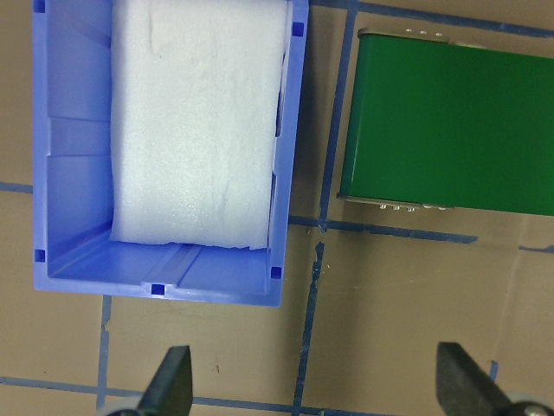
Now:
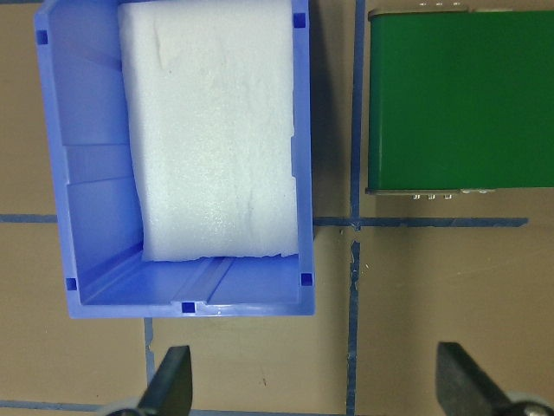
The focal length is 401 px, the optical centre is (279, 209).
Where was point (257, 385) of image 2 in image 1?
[210, 372]
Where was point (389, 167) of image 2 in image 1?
[361, 176]
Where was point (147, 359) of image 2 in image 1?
[101, 339]
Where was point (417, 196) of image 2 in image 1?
[383, 206]
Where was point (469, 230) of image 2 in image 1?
[424, 242]
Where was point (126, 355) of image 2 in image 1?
[81, 333]
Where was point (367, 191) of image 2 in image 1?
[338, 195]
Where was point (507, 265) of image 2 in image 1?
[454, 278]
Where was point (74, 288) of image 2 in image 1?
[42, 260]
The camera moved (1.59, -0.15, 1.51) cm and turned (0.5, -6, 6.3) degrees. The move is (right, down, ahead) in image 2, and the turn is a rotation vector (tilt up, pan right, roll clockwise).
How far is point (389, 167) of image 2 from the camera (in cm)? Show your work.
Same point in image 1: (361, 176)
Lens distortion: small
With the camera's turn undone = (361, 176) rotated by (-0.5, 6, -6.3) degrees = (402, 167)
Parallax in x = 402 - 389 = 13 px
Pixels from centre = 402 - 279 = 123 px
Depth = (focal length * move right - pixels from centre * move ahead) / parallax = (401 * 1.59 - 123 * 1.51) / 13 = (637.59 - 185.73) / 13 = 451.86 / 13 = 34.8 cm
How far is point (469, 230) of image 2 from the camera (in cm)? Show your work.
Same point in image 1: (424, 242)
Lens distortion: small
With the camera's turn undone = (424, 242) rotated by (-0.5, 6, -6.3) degrees = (477, 228)
Parallax in x = 477 - 469 = 8 px, too small to triangulate
Estimated depth: about 43.4 cm
